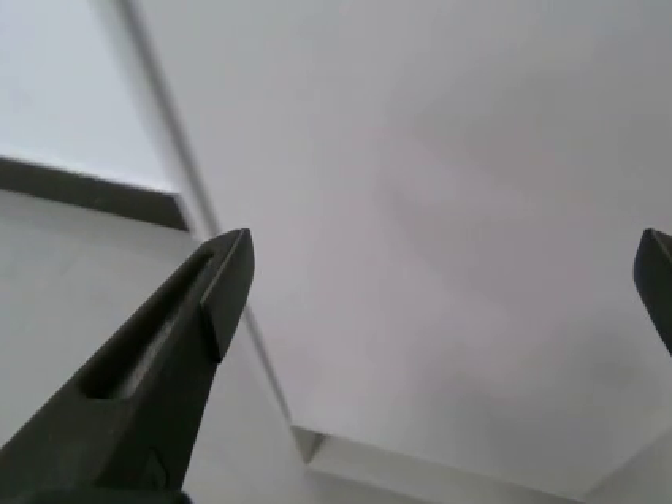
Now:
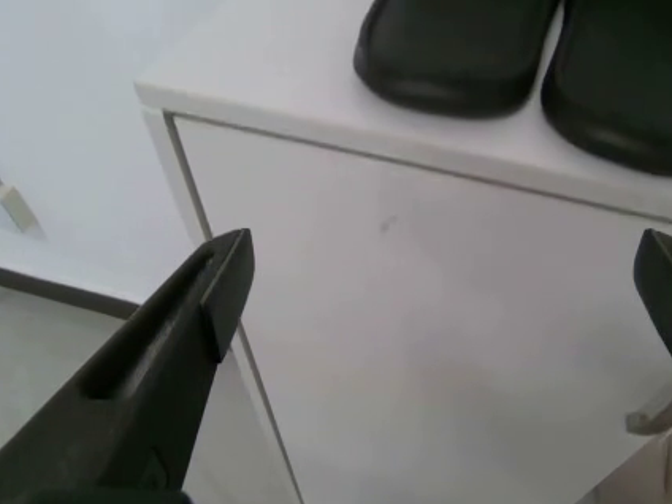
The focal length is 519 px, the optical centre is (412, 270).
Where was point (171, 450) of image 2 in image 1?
on the gripper
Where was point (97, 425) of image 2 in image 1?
on the gripper
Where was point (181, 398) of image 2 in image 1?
on the gripper
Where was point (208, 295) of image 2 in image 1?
on the gripper
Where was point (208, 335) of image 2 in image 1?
on the gripper
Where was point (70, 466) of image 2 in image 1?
on the gripper
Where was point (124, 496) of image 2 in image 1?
on the gripper
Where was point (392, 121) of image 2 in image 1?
out of view
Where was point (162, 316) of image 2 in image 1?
on the gripper
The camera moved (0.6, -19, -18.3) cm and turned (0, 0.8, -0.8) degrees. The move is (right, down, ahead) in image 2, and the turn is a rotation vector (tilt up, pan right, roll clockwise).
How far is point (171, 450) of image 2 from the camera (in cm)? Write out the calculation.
In image 1: it moves with the camera, so can't triangulate
Estimated depth ≈ 8.5 cm
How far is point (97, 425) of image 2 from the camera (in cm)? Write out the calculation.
In image 1: it moves with the camera, so can't triangulate
Estimated depth ≈ 7.0 cm
